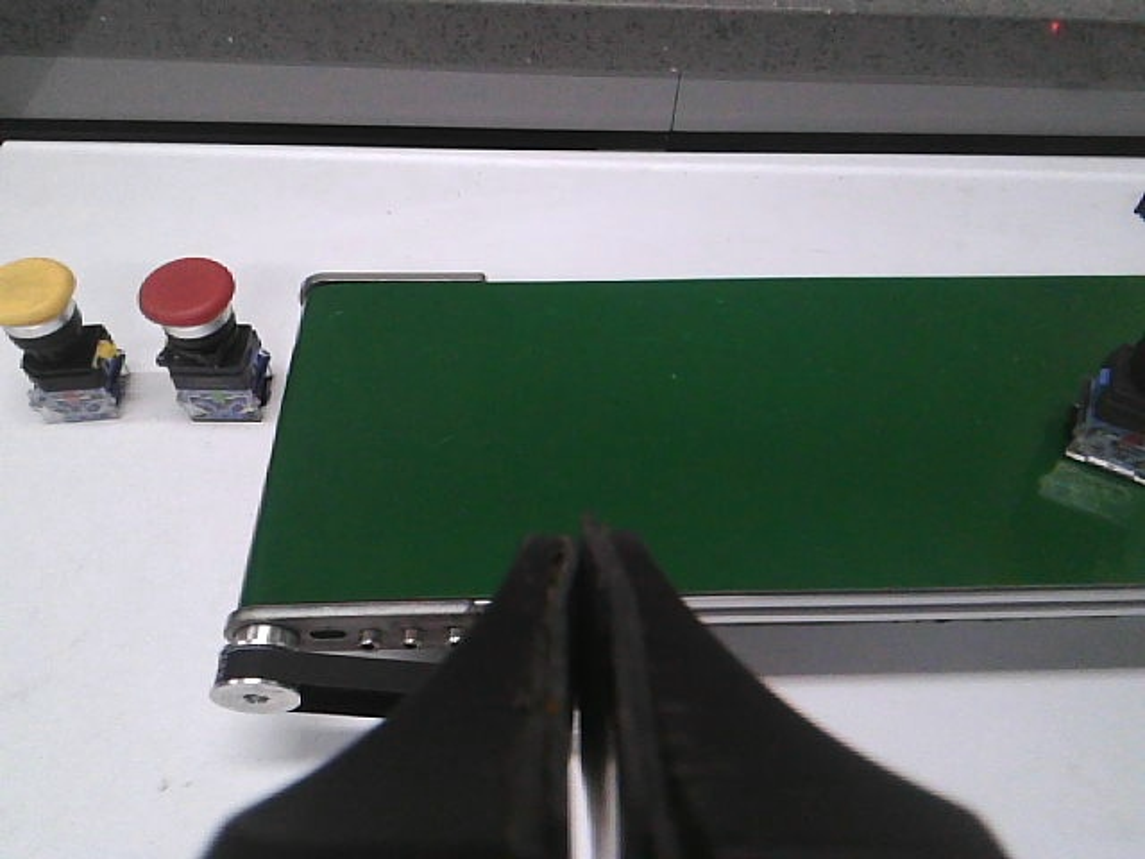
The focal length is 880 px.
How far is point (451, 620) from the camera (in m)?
0.29
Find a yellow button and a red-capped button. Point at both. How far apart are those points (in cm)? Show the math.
Yellow button: pixel (38, 287), depth ≈ 36.6 cm
Red-capped button: pixel (185, 294), depth ≈ 36.5 cm
Offset in the image plane ≈ 6.1 cm
Depth offset = 36.6 − 36.5 = 0.1 cm
Straight-line distance = √(offset in the image plane² + depth offset²) = √(6.1² + 0.1²) = 6.1 cm
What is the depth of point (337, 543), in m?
0.30
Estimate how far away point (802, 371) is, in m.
0.35
